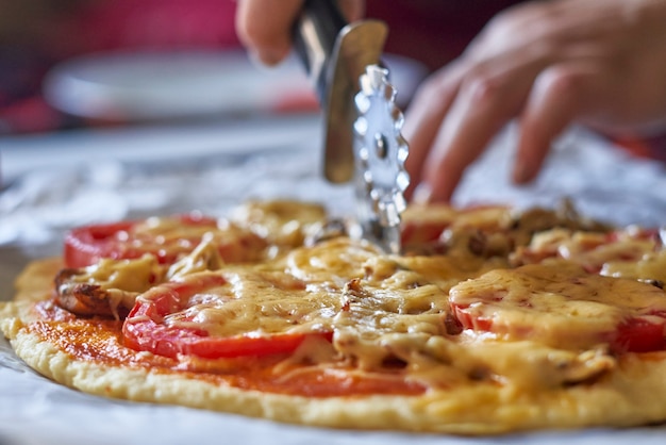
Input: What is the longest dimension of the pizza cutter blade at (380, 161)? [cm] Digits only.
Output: 6.3
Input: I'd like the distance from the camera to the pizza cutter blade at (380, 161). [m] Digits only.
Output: 0.444
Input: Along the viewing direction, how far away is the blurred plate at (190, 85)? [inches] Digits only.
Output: 35.0
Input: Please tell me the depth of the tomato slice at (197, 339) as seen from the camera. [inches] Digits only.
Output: 14.6
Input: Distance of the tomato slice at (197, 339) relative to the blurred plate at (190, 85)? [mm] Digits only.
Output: 538
